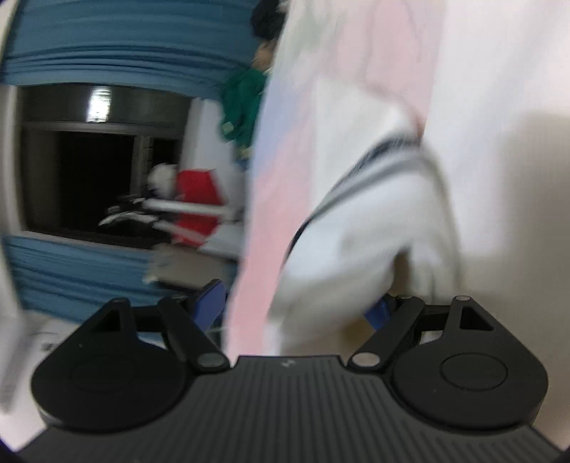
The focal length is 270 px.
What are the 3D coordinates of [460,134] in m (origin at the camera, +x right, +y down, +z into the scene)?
(0.102, -0.054, 0.128)

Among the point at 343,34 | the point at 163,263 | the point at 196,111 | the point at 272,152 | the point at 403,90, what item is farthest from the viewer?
the point at 196,111

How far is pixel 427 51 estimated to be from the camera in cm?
14.9

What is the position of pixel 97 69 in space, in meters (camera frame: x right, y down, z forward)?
(-1.163, -0.935, 1.071)

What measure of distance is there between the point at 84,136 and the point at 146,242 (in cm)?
100.0

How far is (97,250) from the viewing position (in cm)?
159.9

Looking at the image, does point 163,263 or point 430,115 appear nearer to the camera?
point 430,115

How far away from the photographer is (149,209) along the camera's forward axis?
1.06 metres

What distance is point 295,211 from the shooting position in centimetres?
34.7

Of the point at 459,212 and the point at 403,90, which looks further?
the point at 403,90

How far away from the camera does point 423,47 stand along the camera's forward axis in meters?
0.15

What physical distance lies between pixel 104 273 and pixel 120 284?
0.509 ft

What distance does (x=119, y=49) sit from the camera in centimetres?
108.8

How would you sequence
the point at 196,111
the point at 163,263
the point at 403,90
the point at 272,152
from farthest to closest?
the point at 196,111 > the point at 163,263 > the point at 272,152 > the point at 403,90

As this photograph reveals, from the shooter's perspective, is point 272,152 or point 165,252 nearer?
point 272,152

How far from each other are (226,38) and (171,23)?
1.221 ft

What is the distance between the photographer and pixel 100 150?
1.53m

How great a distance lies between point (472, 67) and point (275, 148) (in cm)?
33.4

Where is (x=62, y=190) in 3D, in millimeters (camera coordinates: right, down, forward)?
(-1837, -280, 1546)

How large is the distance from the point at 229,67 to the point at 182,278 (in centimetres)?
119.9

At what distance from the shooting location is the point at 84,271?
1.56m

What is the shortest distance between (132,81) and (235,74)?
24.23 inches

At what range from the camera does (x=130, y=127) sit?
1.49 m
